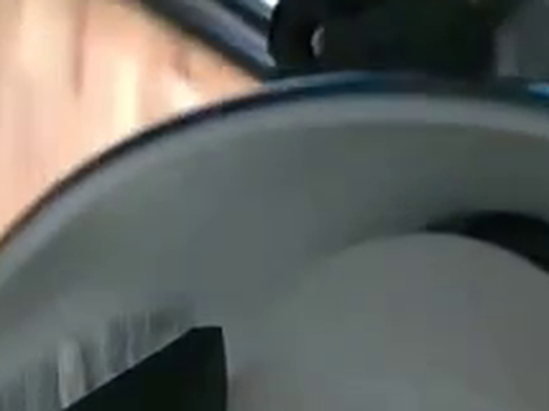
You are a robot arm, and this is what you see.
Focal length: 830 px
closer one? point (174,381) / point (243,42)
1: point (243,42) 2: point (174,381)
2
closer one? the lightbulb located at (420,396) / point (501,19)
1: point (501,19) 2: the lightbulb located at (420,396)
2
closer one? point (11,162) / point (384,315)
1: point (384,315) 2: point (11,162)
1
